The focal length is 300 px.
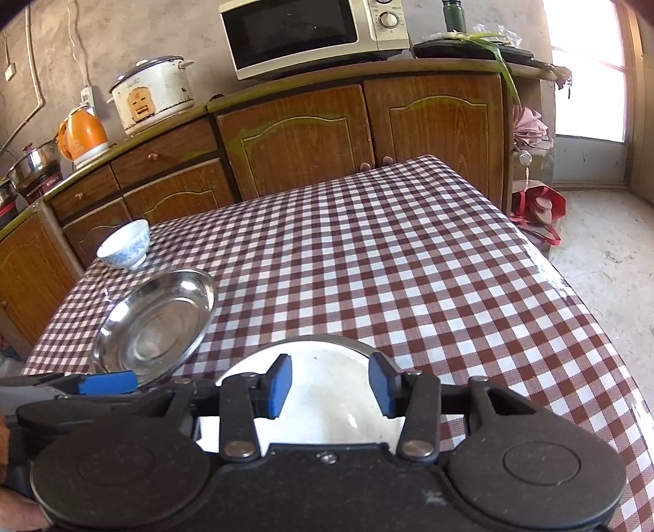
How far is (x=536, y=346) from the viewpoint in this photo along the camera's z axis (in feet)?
0.795

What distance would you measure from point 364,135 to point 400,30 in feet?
1.059

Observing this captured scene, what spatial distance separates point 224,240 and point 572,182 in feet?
6.186

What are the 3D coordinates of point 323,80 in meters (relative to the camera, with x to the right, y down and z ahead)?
(-0.012, -0.487, 0.599)

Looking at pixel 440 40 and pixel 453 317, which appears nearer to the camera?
pixel 453 317

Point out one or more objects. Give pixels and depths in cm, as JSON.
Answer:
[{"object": "microwave", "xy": [314, 34], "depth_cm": 58.1}]

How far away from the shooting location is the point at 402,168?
2.124 feet

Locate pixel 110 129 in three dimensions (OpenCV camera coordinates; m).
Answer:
(-1.046, -0.758, 1.037)

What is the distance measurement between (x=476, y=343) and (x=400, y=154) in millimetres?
602

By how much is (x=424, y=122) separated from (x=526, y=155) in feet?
0.988

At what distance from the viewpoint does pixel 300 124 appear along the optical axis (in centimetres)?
67.7

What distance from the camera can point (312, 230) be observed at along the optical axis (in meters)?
0.490

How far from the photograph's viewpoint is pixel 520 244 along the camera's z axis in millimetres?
353

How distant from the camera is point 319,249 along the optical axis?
45.0 cm

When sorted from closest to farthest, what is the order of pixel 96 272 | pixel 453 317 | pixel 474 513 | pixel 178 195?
pixel 474 513
pixel 453 317
pixel 96 272
pixel 178 195

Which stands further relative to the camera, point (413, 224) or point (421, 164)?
point (421, 164)

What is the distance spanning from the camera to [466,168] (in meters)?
0.728

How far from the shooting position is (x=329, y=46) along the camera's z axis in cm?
60.1
